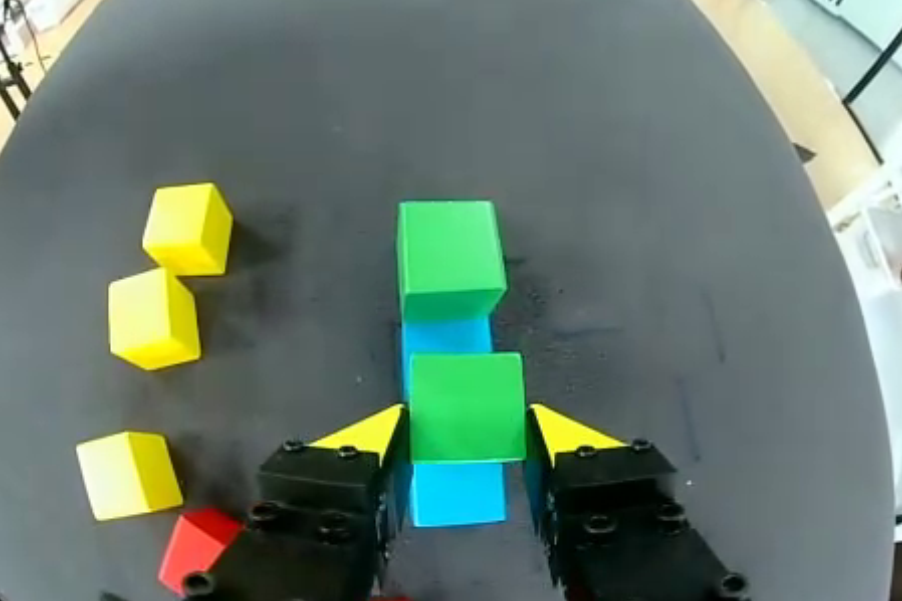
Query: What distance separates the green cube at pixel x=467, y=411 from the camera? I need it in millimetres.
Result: 102
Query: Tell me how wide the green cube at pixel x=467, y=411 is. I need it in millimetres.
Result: 29
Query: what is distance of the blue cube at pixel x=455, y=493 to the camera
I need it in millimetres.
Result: 119
